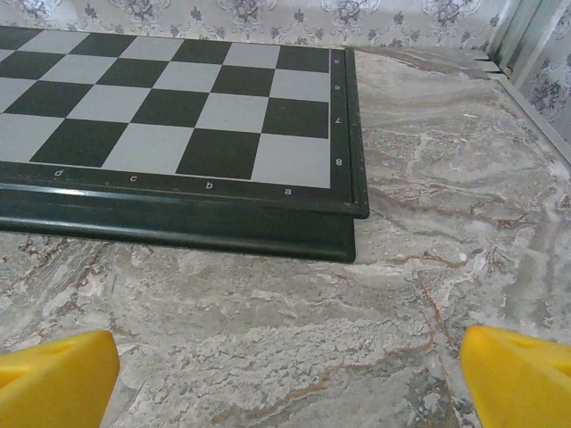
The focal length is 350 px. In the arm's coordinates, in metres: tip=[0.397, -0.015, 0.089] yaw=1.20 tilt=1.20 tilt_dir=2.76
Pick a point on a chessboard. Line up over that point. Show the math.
Chessboard: pixel (215, 144)
Going straight down, the gripper lands at: (285, 416)
Gap right in the image ≈ -0.039 m
Gap up in the image ≈ 0.126 m
Image right, in the arm's axes = (cos(yaw), sin(yaw)) = (cos(1.20), sin(1.20)) = (0.362, 0.932)
Image up, in the arm's axes = (-sin(yaw), cos(yaw)) = (-0.932, 0.362)
Move = gap right × image right + gap up × image up = -0.039 × (0.362, 0.932) + 0.126 × (-0.932, 0.362) = (-0.132, 0.009) m
New position = tip + move = (0.397, -0.015) + (-0.132, 0.009) = (0.265, -0.006) m
Length of the move = √((-0.132)² + 0.009²) = 0.132 m
Lined up before moving (within 0.02 m)? 0.132 ≥ 0.02, so no
